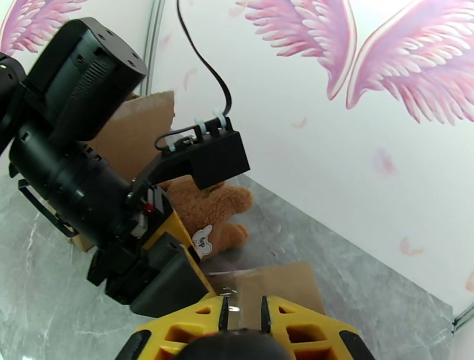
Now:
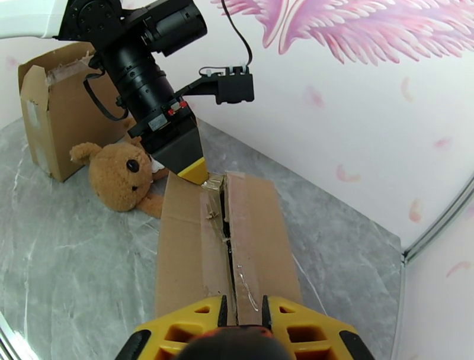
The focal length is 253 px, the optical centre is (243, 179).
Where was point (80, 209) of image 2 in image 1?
hidden
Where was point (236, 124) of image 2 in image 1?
[293, 187]
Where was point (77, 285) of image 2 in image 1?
out of view
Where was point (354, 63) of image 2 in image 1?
[430, 122]
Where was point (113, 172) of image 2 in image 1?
hidden
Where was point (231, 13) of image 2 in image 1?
[288, 55]
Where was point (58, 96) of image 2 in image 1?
hidden
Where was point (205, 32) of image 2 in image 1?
moved
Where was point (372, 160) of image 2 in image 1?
[439, 232]
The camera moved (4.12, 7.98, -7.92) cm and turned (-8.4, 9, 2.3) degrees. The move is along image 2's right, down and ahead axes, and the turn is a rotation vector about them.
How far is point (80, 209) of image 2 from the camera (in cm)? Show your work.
Same point in image 1: hidden, so can't triangulate
Depth ≈ 37.3 cm
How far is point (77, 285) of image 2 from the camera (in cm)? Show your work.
Same point in image 1: out of view, so can't triangulate
Depth ≈ 27.8 cm
